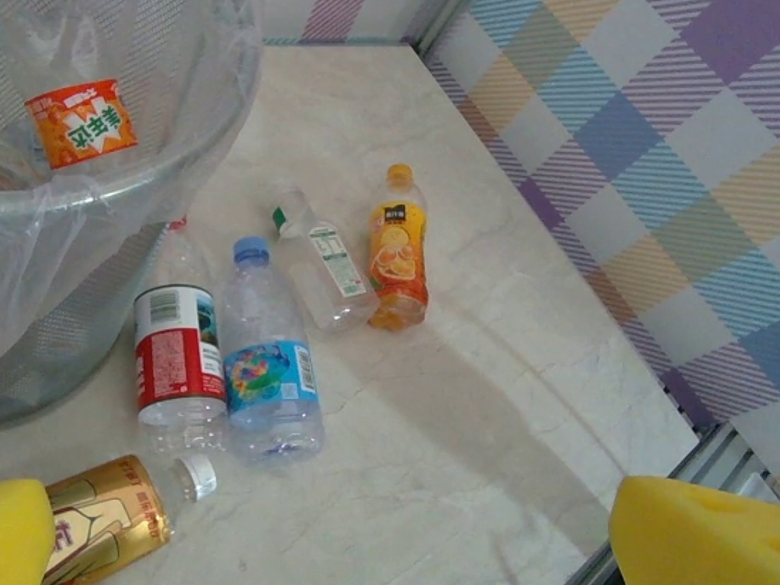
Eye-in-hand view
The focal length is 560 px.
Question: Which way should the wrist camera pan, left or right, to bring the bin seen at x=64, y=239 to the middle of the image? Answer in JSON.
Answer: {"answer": "left"}

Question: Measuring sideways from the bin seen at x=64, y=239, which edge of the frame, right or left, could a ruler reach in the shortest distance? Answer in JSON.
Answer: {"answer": "left"}

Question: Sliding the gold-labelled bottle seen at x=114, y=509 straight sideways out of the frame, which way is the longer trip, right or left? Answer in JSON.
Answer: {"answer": "right"}

